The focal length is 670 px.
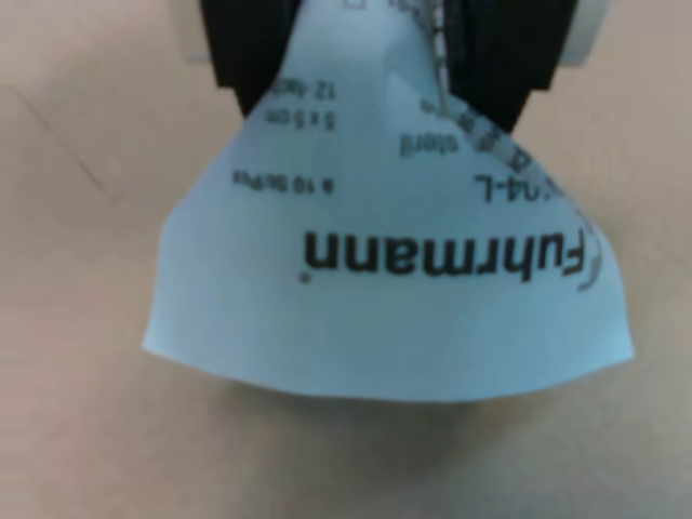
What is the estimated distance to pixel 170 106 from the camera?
0.170m

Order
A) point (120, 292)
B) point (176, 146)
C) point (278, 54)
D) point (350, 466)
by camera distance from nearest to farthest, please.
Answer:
point (278, 54), point (350, 466), point (120, 292), point (176, 146)

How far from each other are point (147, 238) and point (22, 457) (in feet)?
0.165

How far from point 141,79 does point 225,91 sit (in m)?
0.023

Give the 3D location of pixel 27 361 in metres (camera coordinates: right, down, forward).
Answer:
(-0.063, 0.021, 0.133)

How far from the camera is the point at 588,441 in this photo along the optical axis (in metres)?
0.120

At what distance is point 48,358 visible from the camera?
0.133 metres

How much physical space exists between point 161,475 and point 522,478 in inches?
2.50

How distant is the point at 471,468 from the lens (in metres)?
0.118

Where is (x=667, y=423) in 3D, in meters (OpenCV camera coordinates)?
(0.057, 0.030, 0.122)

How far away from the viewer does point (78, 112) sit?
0.555ft

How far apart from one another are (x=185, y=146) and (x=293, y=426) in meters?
0.076

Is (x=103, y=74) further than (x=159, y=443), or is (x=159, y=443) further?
(x=103, y=74)

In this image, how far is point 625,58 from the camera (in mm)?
174

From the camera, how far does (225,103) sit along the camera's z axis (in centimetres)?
17.0

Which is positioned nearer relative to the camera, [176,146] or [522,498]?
[522,498]

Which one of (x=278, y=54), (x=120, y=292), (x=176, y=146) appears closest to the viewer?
(x=278, y=54)

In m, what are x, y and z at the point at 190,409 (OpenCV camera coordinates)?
(-0.030, 0.028, 0.126)

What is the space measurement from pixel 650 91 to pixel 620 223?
1.69 inches

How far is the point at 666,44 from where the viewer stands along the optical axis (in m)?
0.176

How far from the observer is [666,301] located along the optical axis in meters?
0.136

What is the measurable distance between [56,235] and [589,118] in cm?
12.7

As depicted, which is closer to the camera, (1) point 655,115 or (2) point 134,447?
(2) point 134,447
